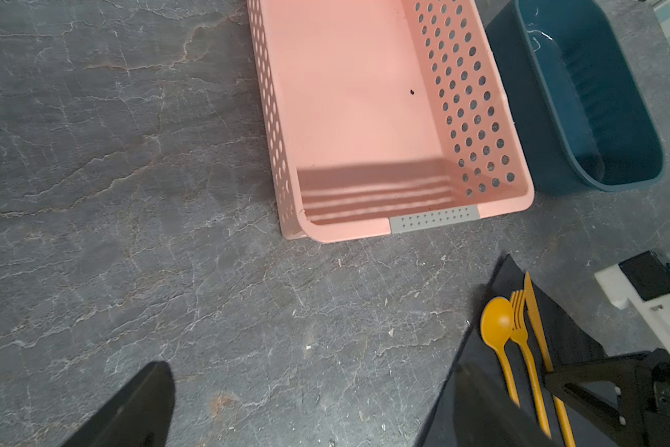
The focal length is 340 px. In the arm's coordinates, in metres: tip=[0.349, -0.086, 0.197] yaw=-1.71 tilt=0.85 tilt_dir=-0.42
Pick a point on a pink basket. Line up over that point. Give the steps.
Pink basket: pixel (394, 143)
Where the gripper would land: (232, 342)
Offset right in the picture ~ 0.153 m
Offset up in the picture ~ 0.175 m
Picture right, in the arm's axes = (cos(yaw), sin(yaw)) = (cos(-1.71), sin(-1.71)) = (-0.139, -0.990)
Picture up, in the arm's axes = (-sin(yaw), cos(yaw)) = (0.990, -0.139)
Move = offset right * picture right + offset up * picture up = 0.153 * (-0.139, -0.990) + 0.175 * (0.990, -0.139) = (0.152, -0.176) m
Goal = tip + move = (0.349, -0.086) + (0.152, -0.176) = (0.501, -0.262) m
Length of the move = sqrt(0.152**2 + (-0.176)**2) = 0.233 m
Lined up to begin with (within 0.02 m)? 0.233 >= 0.02, so no
